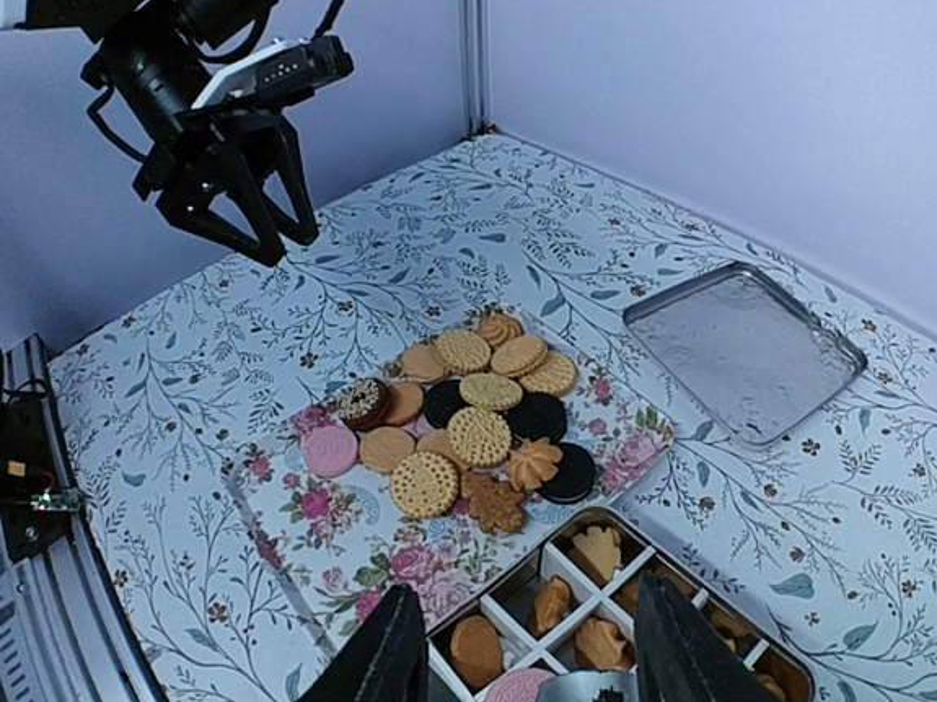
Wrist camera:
To line up with the gripper, the flowered tray at (334, 539) must be moved to the right in this image.
The position of the pink cookie at (331, 447), relative to the flowered tray at (334, 539) in the camera's left/right, up/down and forward/back directions, is 0.6 in left, 2.2 in up and 1.9 in forward.
